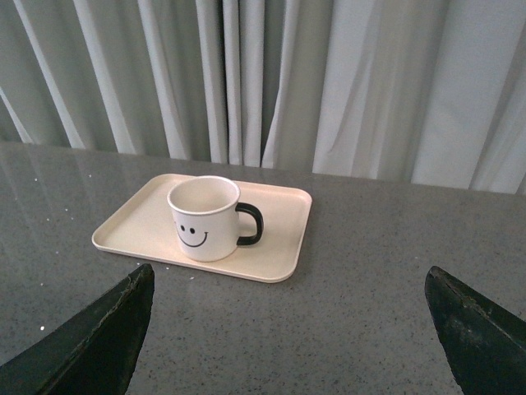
20 centimeters of clearance, enough for the mug? (yes/no)
yes
